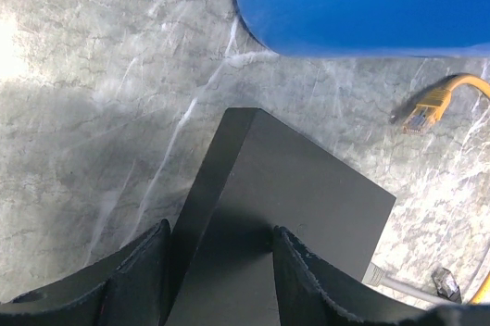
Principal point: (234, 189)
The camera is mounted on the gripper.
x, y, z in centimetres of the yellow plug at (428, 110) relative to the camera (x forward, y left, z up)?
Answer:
[20.8, -11.2, 4.6]
